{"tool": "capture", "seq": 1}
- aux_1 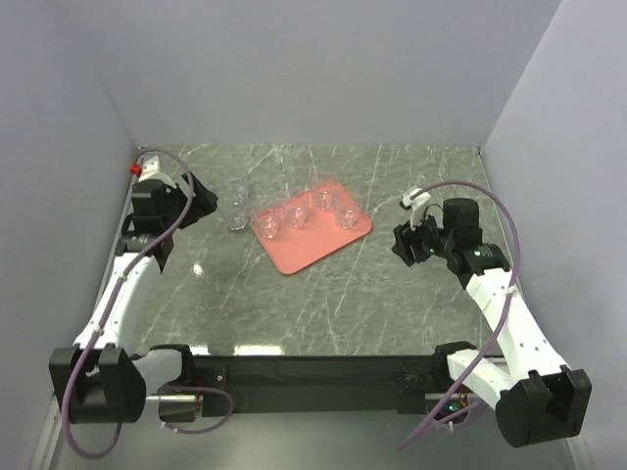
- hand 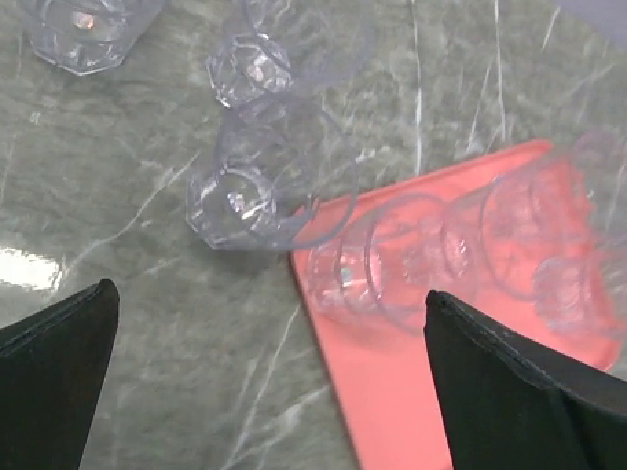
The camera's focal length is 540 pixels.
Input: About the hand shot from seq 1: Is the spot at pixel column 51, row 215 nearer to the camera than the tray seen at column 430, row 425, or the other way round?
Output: The spot at pixel column 51, row 215
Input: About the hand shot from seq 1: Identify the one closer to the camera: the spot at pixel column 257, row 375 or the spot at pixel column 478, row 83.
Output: The spot at pixel column 257, row 375
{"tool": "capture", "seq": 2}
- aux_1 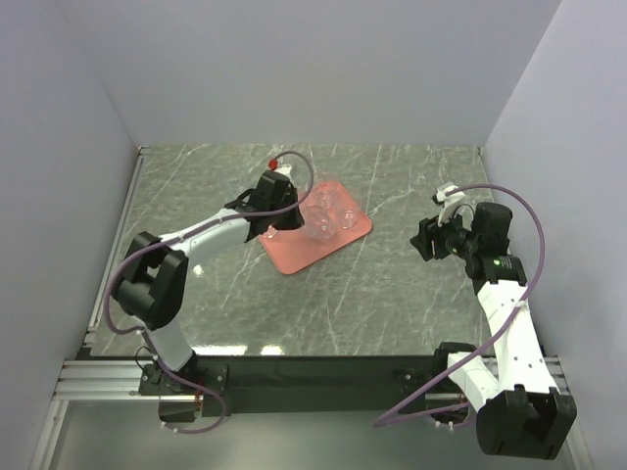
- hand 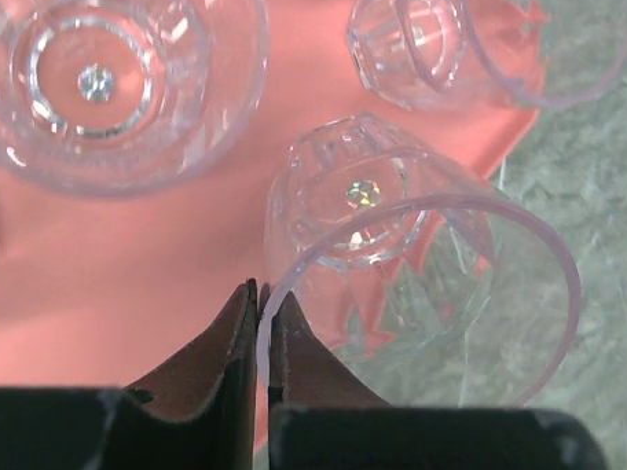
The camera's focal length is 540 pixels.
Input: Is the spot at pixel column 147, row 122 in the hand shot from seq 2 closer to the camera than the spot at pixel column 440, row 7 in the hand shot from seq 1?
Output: Yes
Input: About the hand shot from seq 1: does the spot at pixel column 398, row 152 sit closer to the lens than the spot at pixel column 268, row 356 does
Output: No
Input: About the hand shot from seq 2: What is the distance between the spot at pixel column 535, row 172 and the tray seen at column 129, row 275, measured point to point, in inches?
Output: Approx. 9.0 inches
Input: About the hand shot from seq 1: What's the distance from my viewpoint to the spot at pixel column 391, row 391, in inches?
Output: Approx. 15.5 inches
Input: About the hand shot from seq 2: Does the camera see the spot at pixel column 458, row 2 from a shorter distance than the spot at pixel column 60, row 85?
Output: No
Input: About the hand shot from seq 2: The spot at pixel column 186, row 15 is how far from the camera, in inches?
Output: Approx. 8.6 inches
